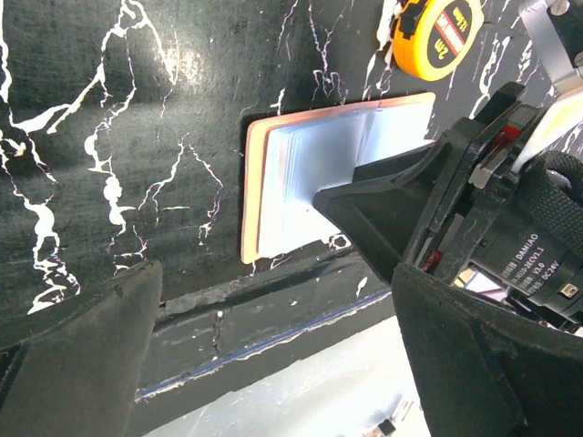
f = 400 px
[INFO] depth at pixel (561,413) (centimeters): 6
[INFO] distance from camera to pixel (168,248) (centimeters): 24
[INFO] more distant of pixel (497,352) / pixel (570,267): pixel (570,267)
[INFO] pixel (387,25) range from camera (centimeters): 24
